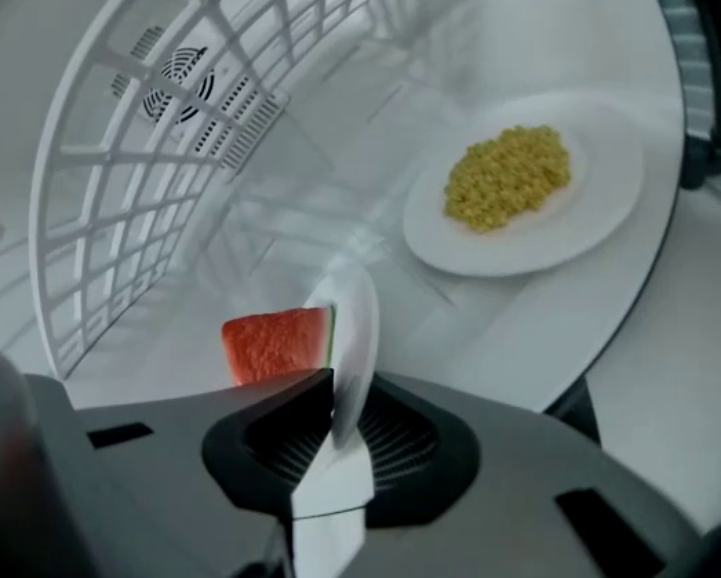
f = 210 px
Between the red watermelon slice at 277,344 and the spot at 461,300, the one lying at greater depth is the red watermelon slice at 277,344.
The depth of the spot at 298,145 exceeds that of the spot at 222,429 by 12 centimeters.
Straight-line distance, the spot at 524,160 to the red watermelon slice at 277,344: 18 centimeters.
